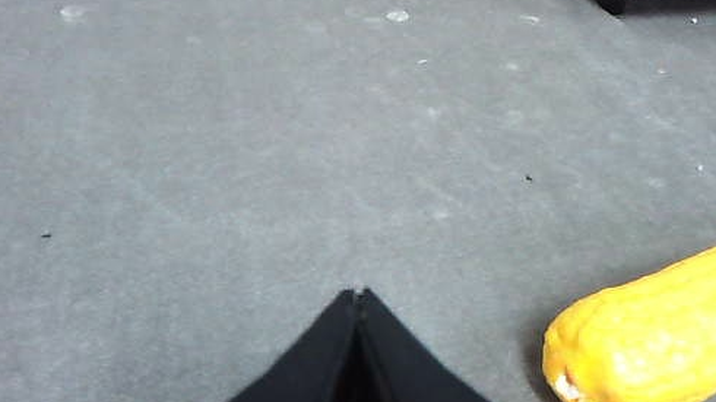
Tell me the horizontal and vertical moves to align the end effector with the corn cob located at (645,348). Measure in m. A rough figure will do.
0.09 right, 0.05 down

